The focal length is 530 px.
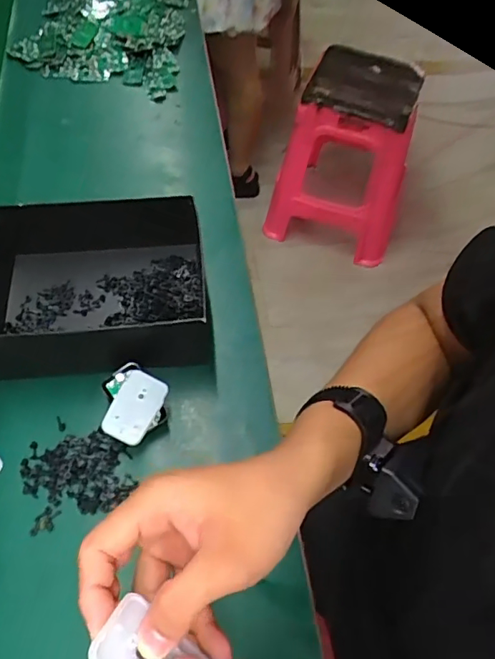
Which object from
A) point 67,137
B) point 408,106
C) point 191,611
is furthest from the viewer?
point 408,106

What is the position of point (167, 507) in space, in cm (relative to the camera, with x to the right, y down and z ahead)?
(-4.2, 9.2, 27.1)

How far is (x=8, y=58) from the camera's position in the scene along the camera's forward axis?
941mm

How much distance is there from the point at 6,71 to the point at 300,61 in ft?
5.366

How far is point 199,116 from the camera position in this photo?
2.878 ft

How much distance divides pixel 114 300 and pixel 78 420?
0.508ft

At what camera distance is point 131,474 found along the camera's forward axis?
1.689 feet

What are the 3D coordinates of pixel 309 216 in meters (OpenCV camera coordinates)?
(0.189, -0.344, 1.605)

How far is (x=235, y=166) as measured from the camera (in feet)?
5.603

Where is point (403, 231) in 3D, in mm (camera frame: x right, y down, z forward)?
(519, -328, 1753)

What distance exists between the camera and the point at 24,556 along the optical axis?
1.547 feet

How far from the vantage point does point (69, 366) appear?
557 mm

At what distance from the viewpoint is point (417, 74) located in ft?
4.673

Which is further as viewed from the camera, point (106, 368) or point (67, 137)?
point (67, 137)

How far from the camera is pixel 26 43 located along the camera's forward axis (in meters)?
0.951

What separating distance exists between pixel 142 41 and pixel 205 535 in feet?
3.196

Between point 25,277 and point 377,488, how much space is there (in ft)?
1.617

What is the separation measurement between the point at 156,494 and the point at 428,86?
155.7cm

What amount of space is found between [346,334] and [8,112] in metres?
1.041

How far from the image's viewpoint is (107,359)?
556 mm

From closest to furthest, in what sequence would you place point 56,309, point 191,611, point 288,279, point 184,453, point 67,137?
1. point 191,611
2. point 184,453
3. point 56,309
4. point 67,137
5. point 288,279

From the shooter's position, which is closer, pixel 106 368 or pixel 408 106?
pixel 106 368

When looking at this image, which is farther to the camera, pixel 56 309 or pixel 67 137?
pixel 67 137
